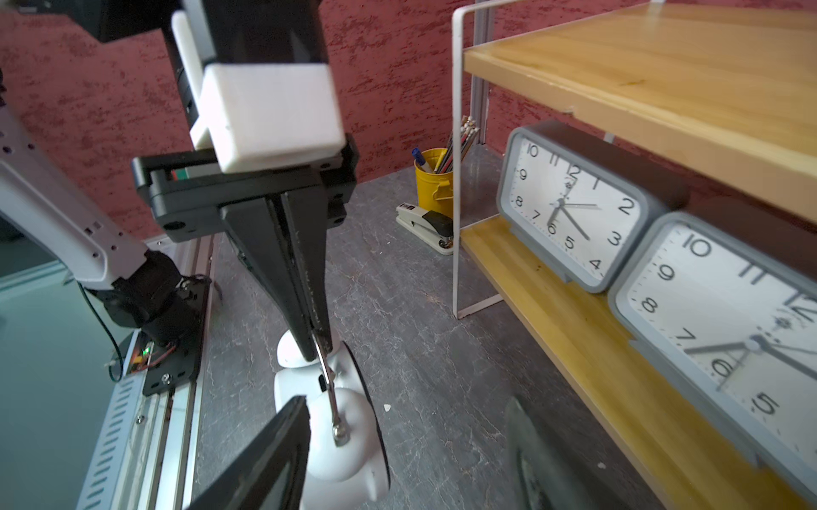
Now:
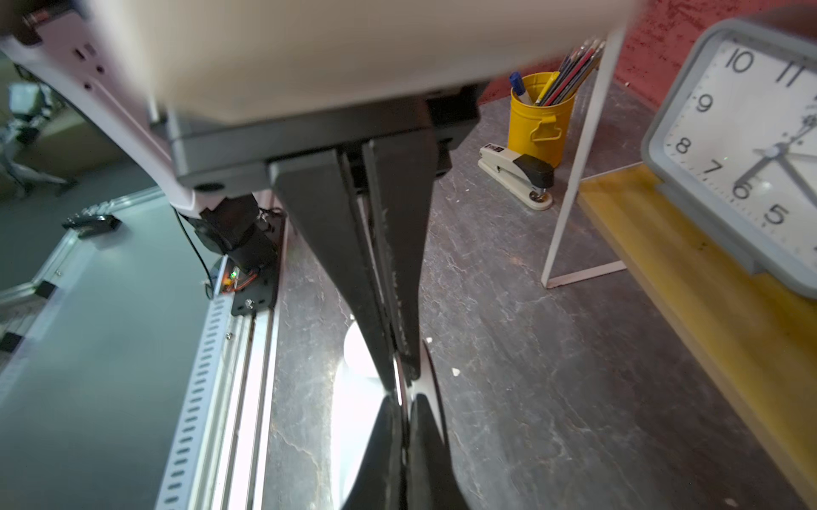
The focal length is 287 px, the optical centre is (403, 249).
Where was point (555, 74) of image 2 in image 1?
[445, 150]
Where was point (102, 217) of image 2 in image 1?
out of view
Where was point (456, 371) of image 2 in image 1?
[387, 406]
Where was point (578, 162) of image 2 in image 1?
[456, 216]
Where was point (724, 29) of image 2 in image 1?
[520, 132]
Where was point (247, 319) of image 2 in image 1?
[162, 397]
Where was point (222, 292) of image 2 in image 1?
[132, 372]
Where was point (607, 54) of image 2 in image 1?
[454, 146]
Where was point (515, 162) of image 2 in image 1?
[423, 217]
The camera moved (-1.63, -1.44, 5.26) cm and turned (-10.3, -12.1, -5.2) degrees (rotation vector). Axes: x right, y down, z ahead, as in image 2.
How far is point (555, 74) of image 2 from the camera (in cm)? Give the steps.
Match in image 1: (445, 150)
Lens distortion: small, but non-square pixels can throw off triangulation
Depth by eye ≈ 40.5 cm
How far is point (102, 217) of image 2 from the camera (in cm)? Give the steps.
Match in image 1: out of view, so can't triangulate
Depth by eye ≈ 66.3 cm
